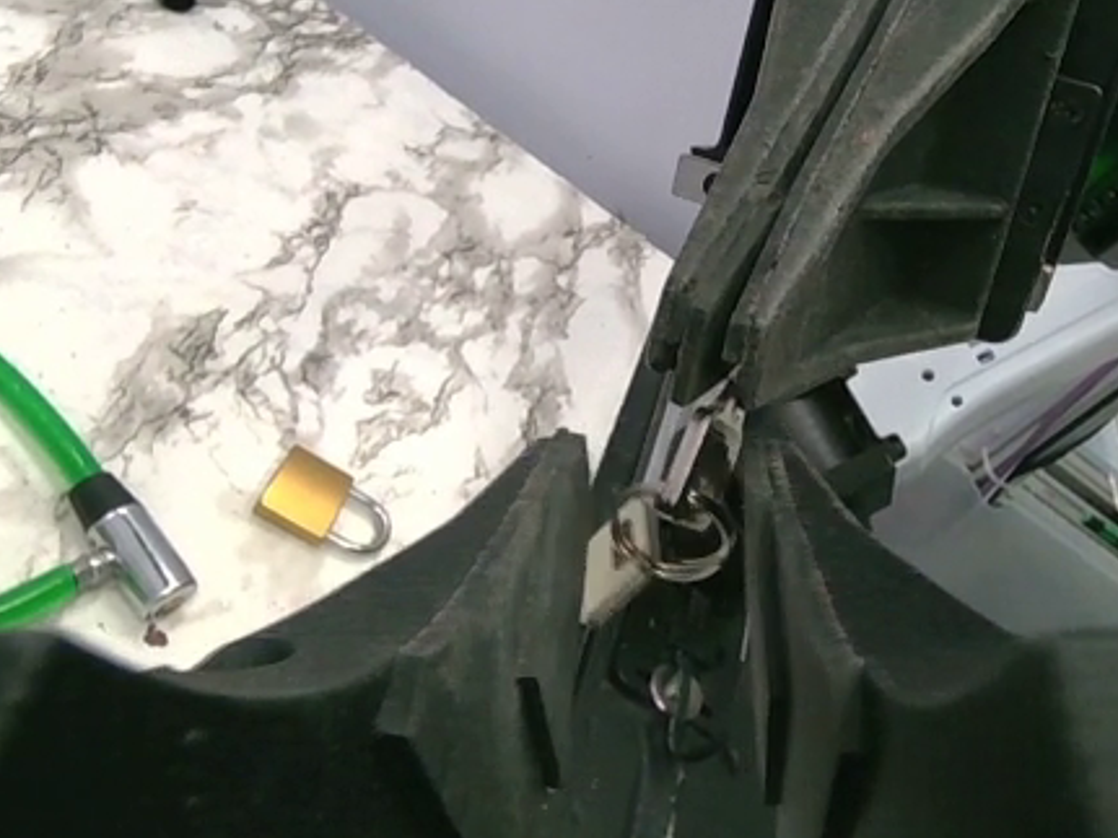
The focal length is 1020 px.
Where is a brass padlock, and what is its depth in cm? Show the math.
Pixel: (307, 491)
Edge pixels: (273, 478), (385, 543)
Size in the image = sqrt((385 - 273)**2 + (543 - 478)**2) = 129 px
Physical size ~ 5.8 cm
Depth = focal length * physical size / size in the image = 1020 * 5.8 / 129 = 45.9 cm
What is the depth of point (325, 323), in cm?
52.6
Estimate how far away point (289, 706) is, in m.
0.04
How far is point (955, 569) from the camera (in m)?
0.75
